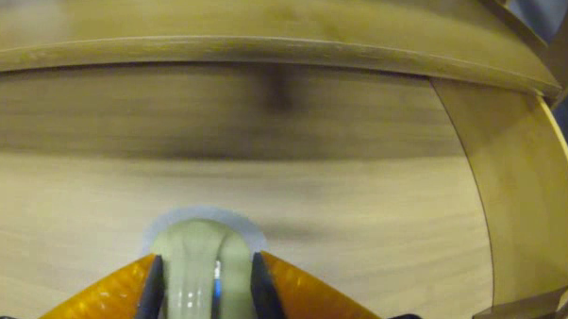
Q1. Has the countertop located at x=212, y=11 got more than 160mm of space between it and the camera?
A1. No

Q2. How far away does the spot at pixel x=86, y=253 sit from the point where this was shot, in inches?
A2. 5.8in

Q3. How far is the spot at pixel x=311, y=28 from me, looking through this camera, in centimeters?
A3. 11.1cm

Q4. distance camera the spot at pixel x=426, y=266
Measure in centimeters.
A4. 18.4cm

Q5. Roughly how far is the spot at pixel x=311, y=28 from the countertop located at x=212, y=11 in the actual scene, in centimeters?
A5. 4.1cm

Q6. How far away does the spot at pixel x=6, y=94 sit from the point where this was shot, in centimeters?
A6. 19.0cm

